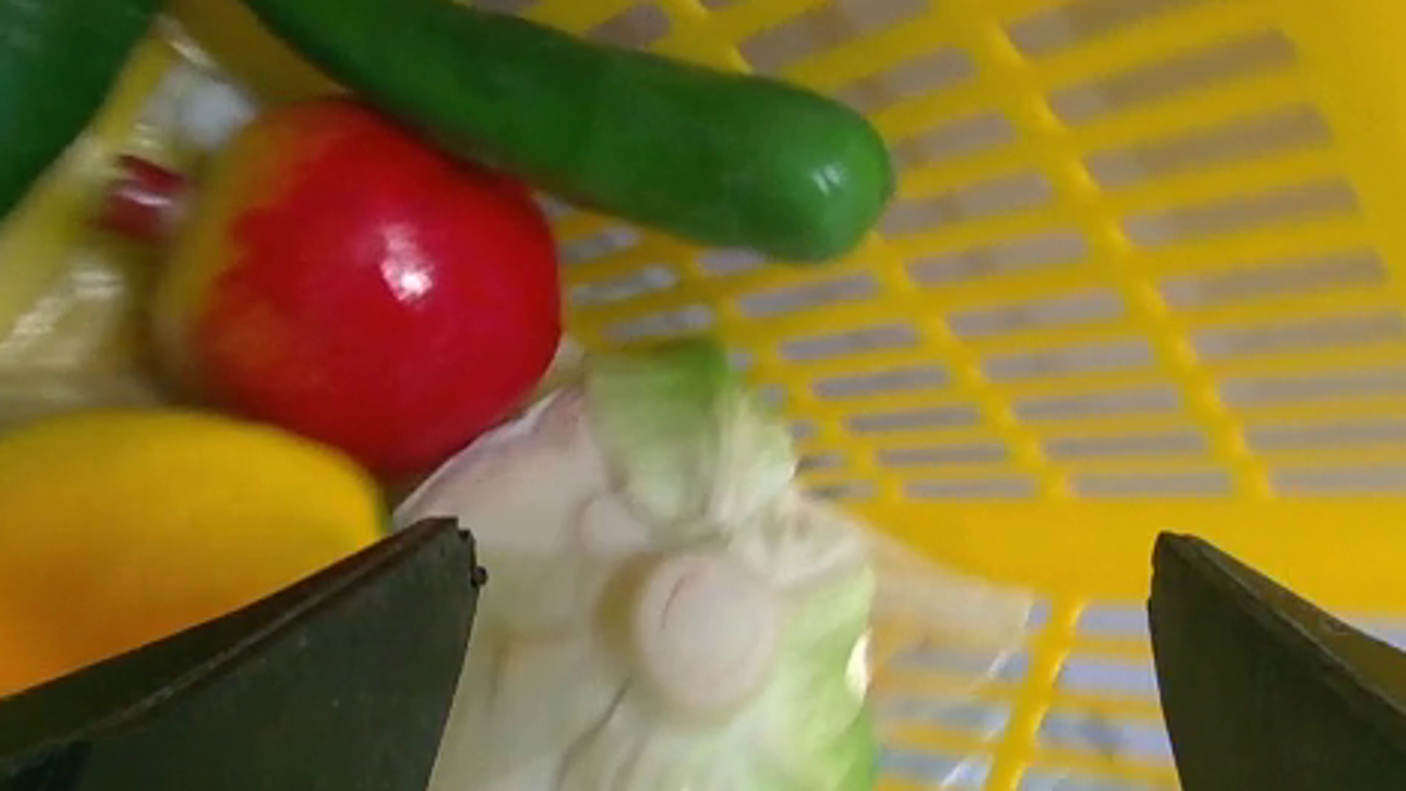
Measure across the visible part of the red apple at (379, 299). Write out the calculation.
True span ~ 6.8 cm
Endpoints: (193, 206), (539, 379)
Apparent span = sqrt((539 - 193)**2 + (379 - 206)**2) = 387 px
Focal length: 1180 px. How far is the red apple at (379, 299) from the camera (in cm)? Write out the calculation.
Depth = focal length * true span / apparent span = 1180 * 6.8 / 387 = 20.7 cm
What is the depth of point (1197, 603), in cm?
12.7
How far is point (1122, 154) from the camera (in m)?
0.202
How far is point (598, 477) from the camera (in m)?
0.237
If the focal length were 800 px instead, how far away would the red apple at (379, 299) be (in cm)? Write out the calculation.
Depth = focal length * true span / apparent span = 800 * 6.8 / 387 = 14.1 cm
